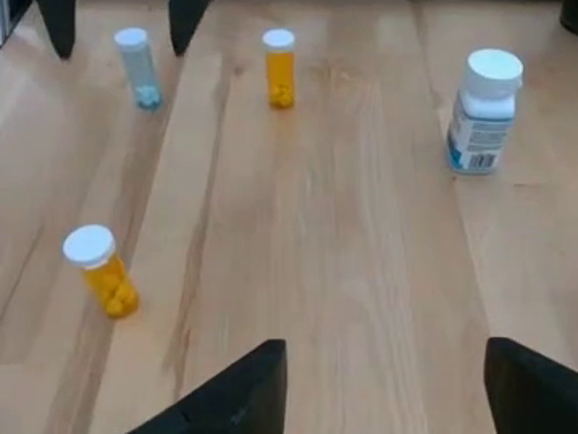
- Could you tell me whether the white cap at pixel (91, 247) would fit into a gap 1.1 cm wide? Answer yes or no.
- No.
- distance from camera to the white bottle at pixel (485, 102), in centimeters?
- About 37.1 cm.
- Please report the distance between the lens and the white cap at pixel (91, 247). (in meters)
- About 0.283 m.
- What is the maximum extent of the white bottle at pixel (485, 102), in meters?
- About 0.090 m.
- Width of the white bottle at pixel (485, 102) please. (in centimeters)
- About 4.3 cm.
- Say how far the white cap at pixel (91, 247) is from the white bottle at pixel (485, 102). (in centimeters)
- About 27.6 cm.
